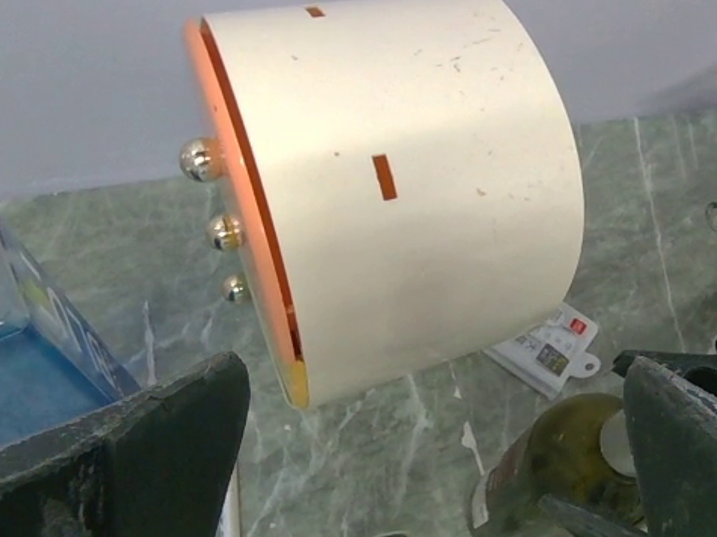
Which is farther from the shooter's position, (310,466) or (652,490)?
(310,466)

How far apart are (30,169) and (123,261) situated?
106mm

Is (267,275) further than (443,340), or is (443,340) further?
(443,340)

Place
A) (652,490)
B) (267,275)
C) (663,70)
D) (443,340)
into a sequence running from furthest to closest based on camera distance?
1. (663,70)
2. (443,340)
3. (267,275)
4. (652,490)

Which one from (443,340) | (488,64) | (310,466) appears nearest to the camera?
(488,64)

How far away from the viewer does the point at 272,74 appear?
325 millimetres

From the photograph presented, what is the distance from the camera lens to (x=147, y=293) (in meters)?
0.549

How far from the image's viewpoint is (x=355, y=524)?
0.464m

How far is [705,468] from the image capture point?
3.65 inches

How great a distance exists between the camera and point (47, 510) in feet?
0.269

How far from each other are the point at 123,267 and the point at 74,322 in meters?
0.245

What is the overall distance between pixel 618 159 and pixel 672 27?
0.131m

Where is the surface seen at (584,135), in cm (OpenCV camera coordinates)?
(23.3, -13.8, 64.7)

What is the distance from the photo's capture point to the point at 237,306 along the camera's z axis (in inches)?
21.43

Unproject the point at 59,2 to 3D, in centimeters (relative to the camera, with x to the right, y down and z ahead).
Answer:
(-18.9, -17.1, 45.7)

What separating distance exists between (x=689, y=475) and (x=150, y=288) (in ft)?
1.644

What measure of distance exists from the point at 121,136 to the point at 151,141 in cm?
2.3

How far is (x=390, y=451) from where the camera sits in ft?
1.604

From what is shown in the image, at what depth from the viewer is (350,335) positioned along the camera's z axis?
33.5 centimetres

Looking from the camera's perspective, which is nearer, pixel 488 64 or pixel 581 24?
pixel 488 64

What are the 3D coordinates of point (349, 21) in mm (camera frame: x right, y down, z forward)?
(-3, -131, 355)

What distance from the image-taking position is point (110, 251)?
0.567 meters

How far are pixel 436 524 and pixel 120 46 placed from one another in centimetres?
40.9
